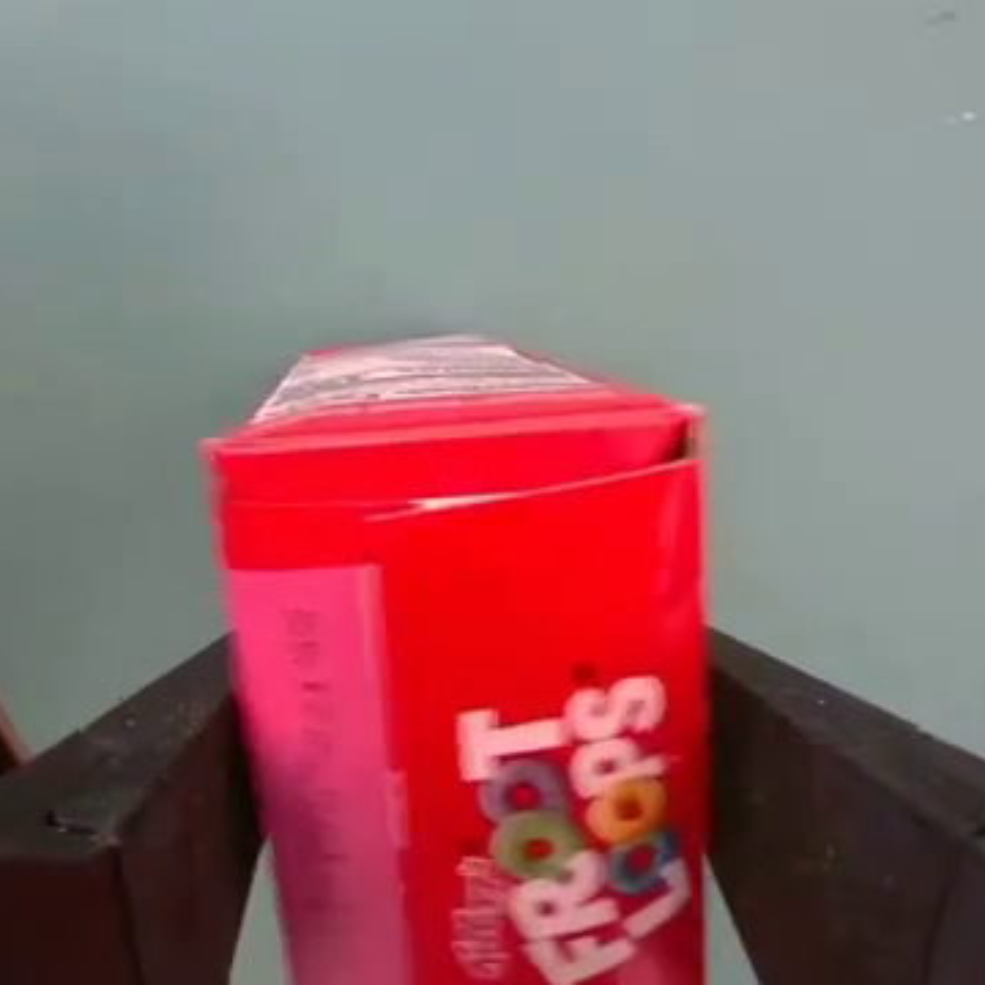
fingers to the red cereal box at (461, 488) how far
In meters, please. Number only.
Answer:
0.043
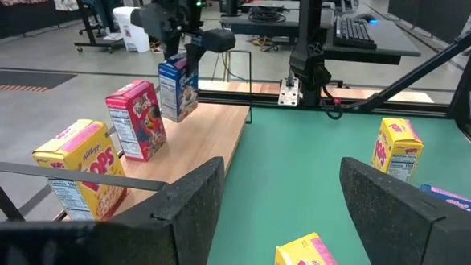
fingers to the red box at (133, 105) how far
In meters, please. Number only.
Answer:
0.367
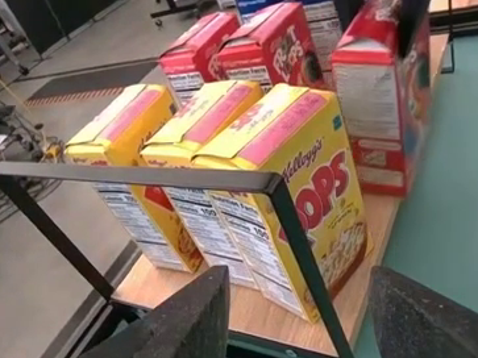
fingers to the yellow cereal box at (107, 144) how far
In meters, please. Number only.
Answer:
0.188
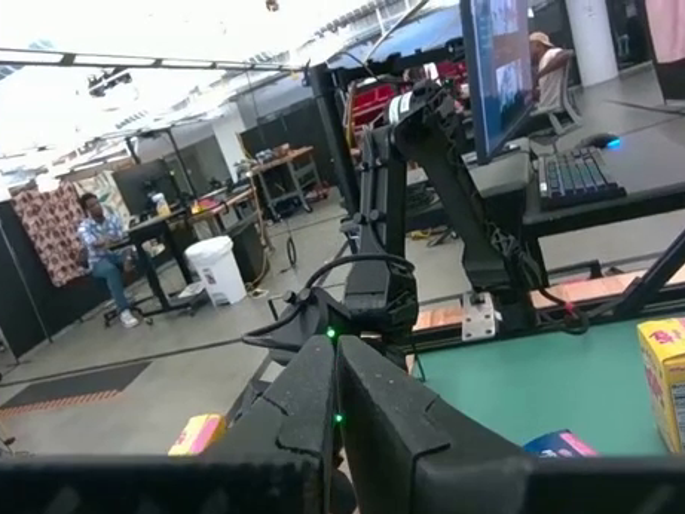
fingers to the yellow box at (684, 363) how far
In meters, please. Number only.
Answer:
0.429
